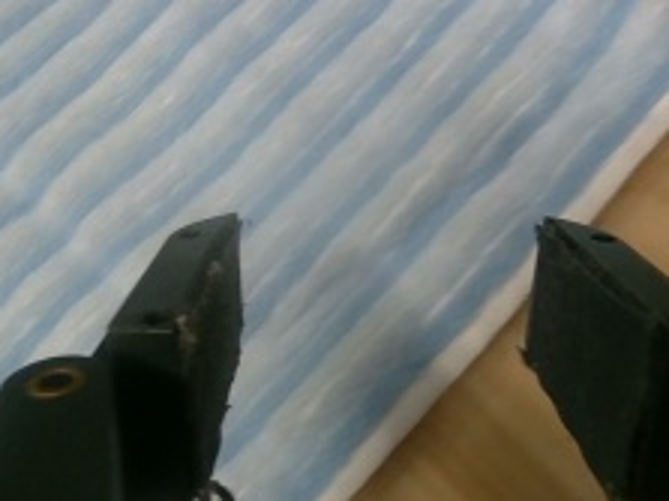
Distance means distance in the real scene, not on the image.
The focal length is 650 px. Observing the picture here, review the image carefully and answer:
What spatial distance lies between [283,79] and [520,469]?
0.121 m

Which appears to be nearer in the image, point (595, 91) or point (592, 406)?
point (592, 406)

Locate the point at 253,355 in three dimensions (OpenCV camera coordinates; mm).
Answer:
(-20, 26, 159)

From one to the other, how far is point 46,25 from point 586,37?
0.549ft

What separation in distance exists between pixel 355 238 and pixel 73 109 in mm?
98

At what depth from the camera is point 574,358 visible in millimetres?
89

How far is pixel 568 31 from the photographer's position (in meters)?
0.178

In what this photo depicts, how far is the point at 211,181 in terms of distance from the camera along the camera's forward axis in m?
0.179

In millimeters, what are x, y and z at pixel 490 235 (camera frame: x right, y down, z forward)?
(38, -4, 161)

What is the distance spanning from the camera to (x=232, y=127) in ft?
0.605

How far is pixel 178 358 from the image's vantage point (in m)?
0.073

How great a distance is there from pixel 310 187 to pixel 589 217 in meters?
0.070

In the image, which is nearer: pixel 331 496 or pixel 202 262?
pixel 202 262

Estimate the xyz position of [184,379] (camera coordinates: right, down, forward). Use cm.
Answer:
(-1.7, 1.5, 7.3)

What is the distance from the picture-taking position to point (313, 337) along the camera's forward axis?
158 millimetres

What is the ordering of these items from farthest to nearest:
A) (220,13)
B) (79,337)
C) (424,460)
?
(220,13)
(79,337)
(424,460)

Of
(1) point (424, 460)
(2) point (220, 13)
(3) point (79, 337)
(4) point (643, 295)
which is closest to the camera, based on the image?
(4) point (643, 295)

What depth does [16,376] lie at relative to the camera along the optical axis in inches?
2.73

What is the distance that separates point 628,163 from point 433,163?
0.048m

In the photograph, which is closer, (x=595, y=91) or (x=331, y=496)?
(x=331, y=496)

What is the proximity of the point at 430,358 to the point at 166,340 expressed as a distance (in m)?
0.091

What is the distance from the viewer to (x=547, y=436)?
142 millimetres

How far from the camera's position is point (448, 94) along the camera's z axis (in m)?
0.177
